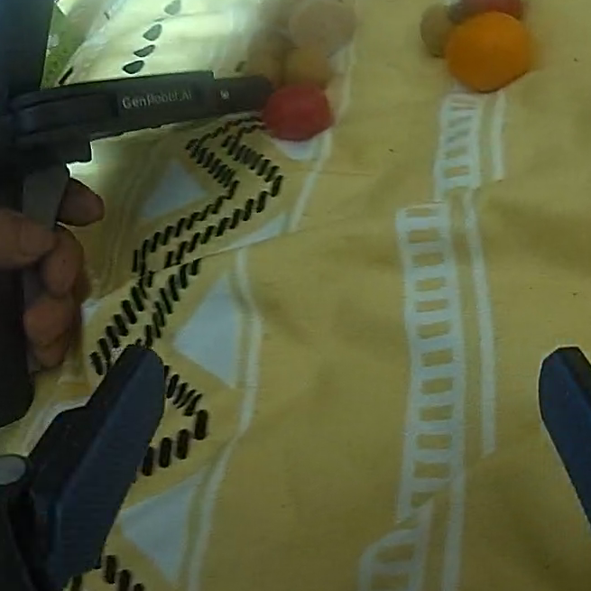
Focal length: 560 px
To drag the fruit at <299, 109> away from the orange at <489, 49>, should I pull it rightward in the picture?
No.
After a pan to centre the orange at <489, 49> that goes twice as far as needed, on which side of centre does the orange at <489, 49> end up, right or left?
Left.
